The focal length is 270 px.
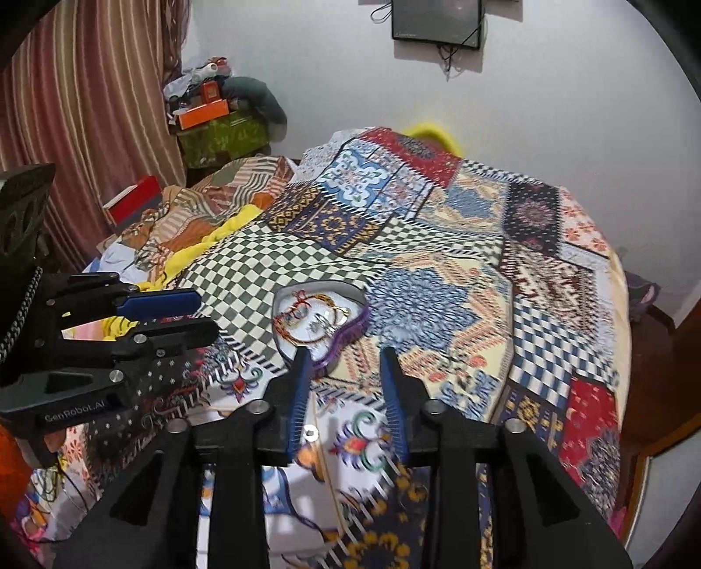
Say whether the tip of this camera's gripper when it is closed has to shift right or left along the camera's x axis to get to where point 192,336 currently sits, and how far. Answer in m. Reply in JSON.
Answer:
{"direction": "left", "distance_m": 0.085}

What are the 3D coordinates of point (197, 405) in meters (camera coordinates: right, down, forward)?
(-0.143, 0.116, 0.224)

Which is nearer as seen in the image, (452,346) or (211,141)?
(452,346)

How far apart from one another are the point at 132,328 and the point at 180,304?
4.5 cm

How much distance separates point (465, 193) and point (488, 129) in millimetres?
766

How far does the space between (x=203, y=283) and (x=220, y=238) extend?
0.183 metres

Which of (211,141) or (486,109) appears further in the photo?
(211,141)

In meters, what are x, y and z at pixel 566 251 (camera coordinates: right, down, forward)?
(0.460, -0.076, 0.407)

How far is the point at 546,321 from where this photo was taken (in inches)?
10.51

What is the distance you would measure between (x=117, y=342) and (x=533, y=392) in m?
0.316

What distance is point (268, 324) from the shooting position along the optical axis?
302 millimetres

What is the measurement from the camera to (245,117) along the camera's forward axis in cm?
129.4

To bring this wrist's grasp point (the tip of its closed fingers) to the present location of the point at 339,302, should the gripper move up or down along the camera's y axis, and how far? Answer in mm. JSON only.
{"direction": "up", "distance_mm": 23}

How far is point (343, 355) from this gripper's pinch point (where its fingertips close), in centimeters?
13.8

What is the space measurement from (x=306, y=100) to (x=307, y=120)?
0.130 m

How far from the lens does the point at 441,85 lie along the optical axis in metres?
0.919

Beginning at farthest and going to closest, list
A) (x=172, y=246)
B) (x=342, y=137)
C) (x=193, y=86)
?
(x=193, y=86), (x=172, y=246), (x=342, y=137)

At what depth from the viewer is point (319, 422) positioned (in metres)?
0.189

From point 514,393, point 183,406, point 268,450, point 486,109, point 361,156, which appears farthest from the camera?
point 486,109

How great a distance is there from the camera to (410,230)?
1.505ft

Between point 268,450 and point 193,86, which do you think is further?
point 193,86

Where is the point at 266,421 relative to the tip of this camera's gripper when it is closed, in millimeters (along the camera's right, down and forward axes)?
(-24, 4, -56)

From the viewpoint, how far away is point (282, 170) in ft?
3.045

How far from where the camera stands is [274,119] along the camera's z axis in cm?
140.1

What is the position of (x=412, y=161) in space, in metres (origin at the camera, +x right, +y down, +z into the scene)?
(0.168, -0.302, 0.576)

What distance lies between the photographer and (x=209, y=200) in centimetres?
87.4

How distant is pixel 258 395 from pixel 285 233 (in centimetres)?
26.5
